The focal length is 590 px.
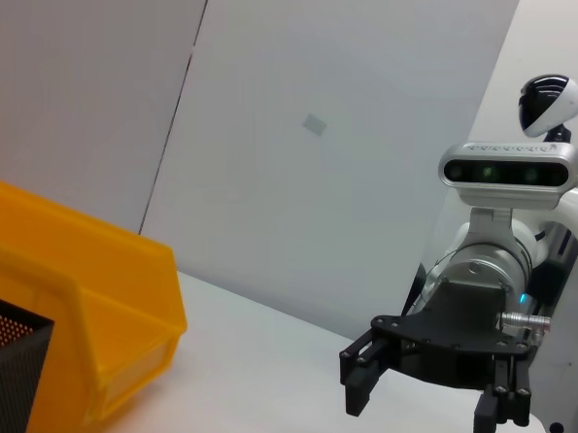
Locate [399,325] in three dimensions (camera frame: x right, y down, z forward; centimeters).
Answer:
(6.9, 6.9, 37.2)

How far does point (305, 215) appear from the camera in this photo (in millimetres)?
854

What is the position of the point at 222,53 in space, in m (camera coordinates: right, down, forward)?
(-0.093, -0.230, 0.841)

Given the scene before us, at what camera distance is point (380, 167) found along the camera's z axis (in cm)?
83.4

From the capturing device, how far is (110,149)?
28.66 inches

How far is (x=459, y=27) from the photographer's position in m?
0.80

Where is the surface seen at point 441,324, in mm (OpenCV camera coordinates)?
(97, 69, 379)

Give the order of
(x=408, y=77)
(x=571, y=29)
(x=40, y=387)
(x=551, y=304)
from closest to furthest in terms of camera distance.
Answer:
(x=40, y=387), (x=408, y=77), (x=551, y=304), (x=571, y=29)

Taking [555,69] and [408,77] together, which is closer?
[408,77]

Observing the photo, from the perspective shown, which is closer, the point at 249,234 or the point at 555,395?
the point at 249,234

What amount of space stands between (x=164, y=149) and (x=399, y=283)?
1.291ft

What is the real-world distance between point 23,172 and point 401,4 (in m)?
0.52

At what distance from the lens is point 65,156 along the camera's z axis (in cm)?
64.5

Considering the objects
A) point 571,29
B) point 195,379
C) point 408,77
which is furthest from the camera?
point 571,29

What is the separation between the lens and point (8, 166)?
56.5 cm

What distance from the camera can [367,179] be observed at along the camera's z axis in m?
0.84

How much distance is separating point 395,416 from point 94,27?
0.51 meters

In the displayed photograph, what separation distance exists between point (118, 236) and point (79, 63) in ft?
0.69

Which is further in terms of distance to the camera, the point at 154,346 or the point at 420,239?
the point at 420,239

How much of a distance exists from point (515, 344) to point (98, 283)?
1.105 feet

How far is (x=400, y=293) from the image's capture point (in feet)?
2.80

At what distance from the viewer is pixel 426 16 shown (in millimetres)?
800

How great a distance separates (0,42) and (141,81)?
0.826ft
